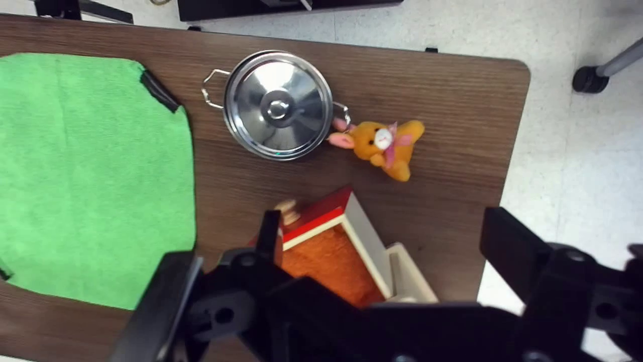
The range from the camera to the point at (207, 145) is 39.6cm.
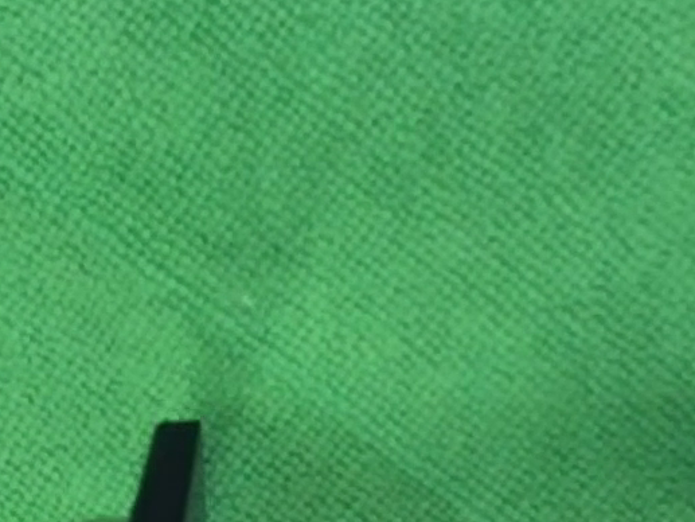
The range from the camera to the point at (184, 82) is 16.0cm.
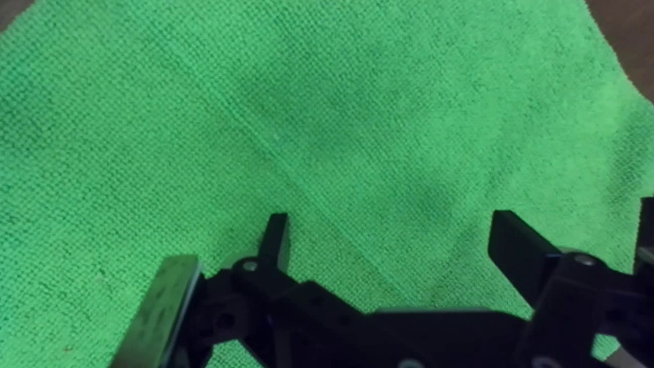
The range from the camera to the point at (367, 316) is 8.9cm.
